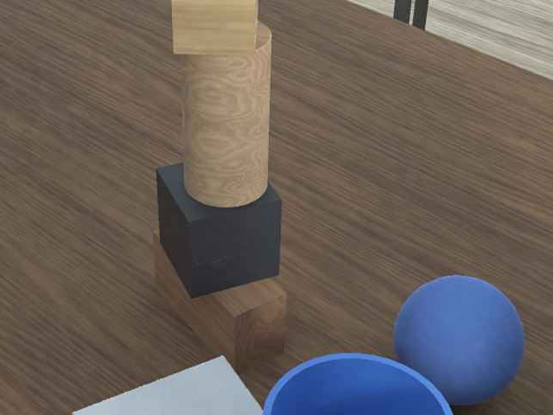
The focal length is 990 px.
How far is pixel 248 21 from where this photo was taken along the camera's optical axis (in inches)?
17.19

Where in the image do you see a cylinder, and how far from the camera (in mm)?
[226,124], 469 mm

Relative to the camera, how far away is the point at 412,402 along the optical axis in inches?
15.94

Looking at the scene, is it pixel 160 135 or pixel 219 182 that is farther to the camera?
pixel 160 135

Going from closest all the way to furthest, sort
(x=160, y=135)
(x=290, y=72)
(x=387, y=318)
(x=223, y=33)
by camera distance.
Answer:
(x=223, y=33), (x=387, y=318), (x=160, y=135), (x=290, y=72)

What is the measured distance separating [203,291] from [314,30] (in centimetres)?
40.7

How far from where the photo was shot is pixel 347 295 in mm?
592

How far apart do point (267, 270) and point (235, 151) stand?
0.081 metres

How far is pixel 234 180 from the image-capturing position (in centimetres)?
48.9

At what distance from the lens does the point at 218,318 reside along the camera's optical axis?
1.731 feet

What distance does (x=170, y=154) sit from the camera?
707 millimetres

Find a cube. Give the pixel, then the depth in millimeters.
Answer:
(217, 236), 502 millimeters

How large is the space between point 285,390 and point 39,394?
0.182 meters

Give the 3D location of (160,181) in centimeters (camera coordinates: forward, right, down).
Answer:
(52.3, -6.1, -1.4)

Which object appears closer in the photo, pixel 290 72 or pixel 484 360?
pixel 484 360

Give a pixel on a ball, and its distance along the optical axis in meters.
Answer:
[460,338], 0.483 meters

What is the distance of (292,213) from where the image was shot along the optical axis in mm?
655

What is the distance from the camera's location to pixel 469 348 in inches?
19.01

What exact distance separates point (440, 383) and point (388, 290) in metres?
0.111

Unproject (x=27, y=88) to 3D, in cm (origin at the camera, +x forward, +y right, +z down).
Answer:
(77.5, -19.6, -9.3)
